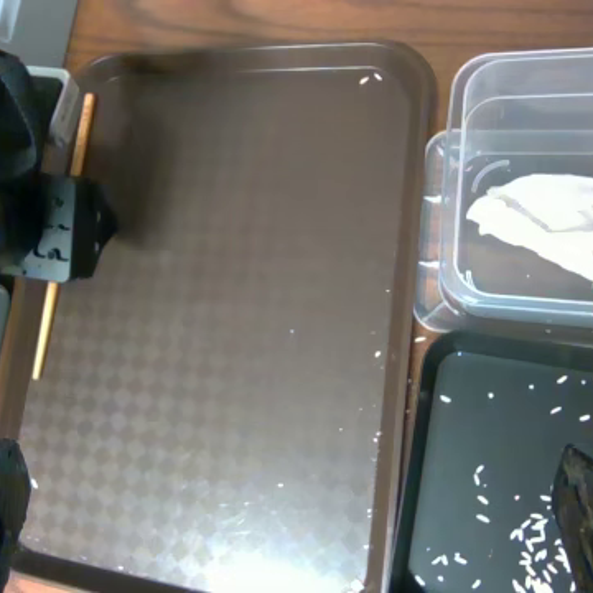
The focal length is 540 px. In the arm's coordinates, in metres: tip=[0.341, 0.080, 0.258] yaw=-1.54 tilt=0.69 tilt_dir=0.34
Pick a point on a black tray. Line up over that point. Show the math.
Black tray: pixel (503, 434)
Spot straight below the gripper: (387, 437)
Gap right in the picture ≈ 0.070 m
Gap up in the picture ≈ 0.003 m
Picture right, in the arm's axes = (cos(yaw), sin(yaw)) = (cos(-1.54), sin(-1.54)) = (0.031, -1.000)
Picture up, in the arm's axes = (-sin(yaw), cos(yaw)) = (1.000, 0.031)
Move = gap right × picture right + gap up × picture up = 0.070 × (0.031, -1.000) + 0.003 × (1.000, 0.031) = (0.005, -0.070) m
Goal = tip + move = (0.341, 0.080) + (0.005, -0.070) = (0.346, 0.010) m
Length of the move = √(0.005² + (-0.070)²) = 0.070 m
Lined up before the move (within 0.02 m)? 0.070 ≥ 0.02, so no
